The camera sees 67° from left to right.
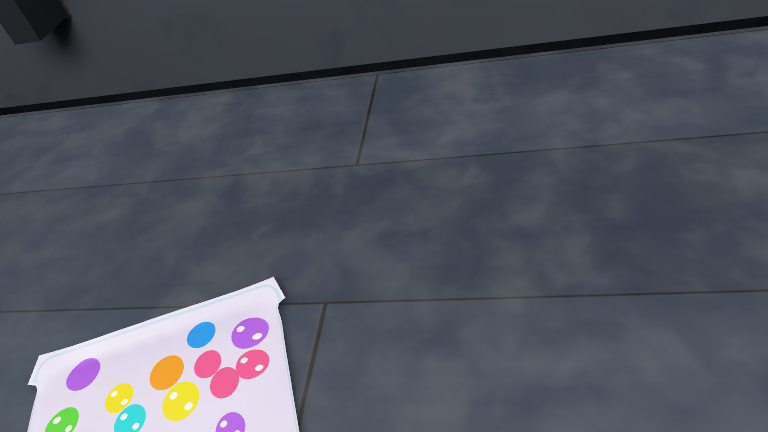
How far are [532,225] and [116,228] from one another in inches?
11.28

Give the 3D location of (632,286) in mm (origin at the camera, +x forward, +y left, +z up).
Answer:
(293, -126, -36)

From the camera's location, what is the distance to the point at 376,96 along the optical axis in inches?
18.45

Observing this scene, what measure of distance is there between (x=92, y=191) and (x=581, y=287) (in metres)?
0.37

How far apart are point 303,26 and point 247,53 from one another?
73 mm

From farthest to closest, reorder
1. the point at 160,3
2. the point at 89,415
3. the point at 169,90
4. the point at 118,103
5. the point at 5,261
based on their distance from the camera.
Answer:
the point at 169,90, the point at 160,3, the point at 118,103, the point at 5,261, the point at 89,415

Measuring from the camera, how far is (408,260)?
0.34 meters

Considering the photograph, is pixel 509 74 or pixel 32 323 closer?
pixel 32 323

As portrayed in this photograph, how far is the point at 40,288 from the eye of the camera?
0.38 meters

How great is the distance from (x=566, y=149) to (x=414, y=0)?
0.26m

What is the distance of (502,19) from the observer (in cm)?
56.0

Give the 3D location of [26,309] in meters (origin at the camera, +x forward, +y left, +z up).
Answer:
(0.370, 0.228, -0.060)

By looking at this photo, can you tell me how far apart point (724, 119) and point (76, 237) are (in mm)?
445

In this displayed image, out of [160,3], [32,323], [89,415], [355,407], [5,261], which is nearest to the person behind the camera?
[355,407]

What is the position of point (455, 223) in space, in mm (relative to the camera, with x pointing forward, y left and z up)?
(349, -43, -5)

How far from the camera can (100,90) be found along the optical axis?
67.7 cm

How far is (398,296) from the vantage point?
0.32m

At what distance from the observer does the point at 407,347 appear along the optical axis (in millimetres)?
294

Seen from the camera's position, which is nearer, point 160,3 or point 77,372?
point 77,372

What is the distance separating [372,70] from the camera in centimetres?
162.3

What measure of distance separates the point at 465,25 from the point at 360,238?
308 mm

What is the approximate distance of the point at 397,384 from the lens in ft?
0.92

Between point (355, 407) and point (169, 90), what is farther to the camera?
point (169, 90)
